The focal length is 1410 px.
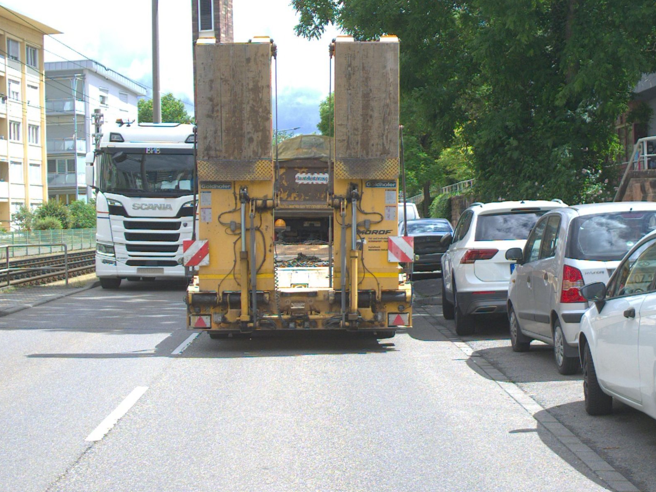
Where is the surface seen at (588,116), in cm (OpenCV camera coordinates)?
(470, -232, 2546)

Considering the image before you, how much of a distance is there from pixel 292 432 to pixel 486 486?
230 cm

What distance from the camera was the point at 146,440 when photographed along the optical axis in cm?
963

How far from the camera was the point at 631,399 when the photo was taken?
9.58 meters

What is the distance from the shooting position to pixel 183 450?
932 centimetres

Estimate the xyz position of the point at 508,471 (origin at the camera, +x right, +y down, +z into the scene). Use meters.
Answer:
(1.09, 1.35, 8.53)

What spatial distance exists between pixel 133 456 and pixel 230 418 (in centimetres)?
183

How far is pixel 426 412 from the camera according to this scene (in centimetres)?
1119

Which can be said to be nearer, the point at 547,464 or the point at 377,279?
the point at 547,464

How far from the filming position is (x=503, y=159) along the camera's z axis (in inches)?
1034

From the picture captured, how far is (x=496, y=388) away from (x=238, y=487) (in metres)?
4.97

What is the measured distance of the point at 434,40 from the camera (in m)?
27.2

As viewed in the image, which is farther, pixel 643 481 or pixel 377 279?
pixel 377 279

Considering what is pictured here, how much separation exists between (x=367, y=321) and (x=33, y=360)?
3.64 metres

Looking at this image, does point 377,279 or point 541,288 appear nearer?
point 541,288

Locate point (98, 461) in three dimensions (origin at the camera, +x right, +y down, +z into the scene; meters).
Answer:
(-1.44, 1.34, 8.85)

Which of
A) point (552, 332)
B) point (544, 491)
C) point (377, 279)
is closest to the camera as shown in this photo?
point (544, 491)

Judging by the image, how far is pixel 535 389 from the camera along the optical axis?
1248 centimetres

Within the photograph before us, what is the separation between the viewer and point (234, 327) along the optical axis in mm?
15601

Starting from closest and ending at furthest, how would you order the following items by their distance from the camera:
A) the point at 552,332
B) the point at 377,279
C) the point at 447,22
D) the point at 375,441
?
1. the point at 375,441
2. the point at 552,332
3. the point at 377,279
4. the point at 447,22

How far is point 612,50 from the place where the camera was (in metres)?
24.4

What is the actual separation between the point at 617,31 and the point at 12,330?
38.4ft

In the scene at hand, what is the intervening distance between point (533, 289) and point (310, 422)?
510 cm
